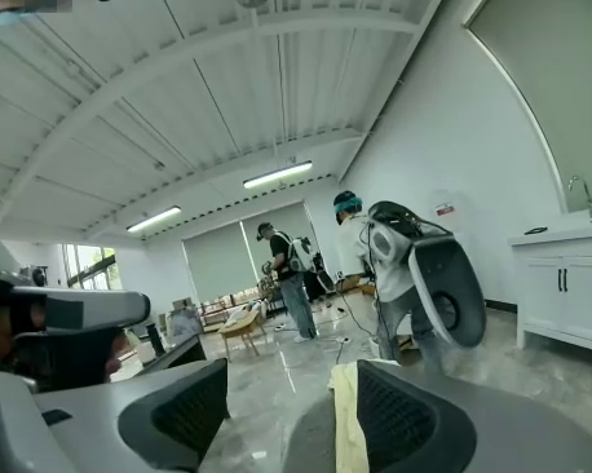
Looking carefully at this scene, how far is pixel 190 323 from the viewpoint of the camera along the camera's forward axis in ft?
12.787

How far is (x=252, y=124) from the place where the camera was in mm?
2351

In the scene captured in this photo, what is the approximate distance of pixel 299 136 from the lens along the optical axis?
114.00 inches

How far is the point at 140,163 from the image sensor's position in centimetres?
212.2

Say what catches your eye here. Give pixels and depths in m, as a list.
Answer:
- garment (348,446): 0.194 m

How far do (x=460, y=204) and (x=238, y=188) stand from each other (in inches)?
141.80

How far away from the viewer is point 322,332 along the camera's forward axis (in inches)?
92.71

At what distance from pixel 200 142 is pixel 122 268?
4313 millimetres

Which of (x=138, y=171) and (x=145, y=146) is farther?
(x=138, y=171)

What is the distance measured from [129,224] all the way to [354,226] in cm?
427.5

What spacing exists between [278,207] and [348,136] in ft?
6.856

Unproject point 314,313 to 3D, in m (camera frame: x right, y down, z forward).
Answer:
(0.344, 1.366, 3.292)

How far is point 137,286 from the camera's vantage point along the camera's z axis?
159.73 inches

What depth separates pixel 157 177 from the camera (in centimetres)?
254.1

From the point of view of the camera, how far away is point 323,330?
2.419m

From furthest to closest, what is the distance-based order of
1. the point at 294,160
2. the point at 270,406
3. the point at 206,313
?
the point at 206,313 > the point at 294,160 > the point at 270,406

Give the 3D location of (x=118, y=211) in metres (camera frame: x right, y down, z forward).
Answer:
(-3.131, -0.569, 2.768)

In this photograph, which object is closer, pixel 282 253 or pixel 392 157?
pixel 282 253
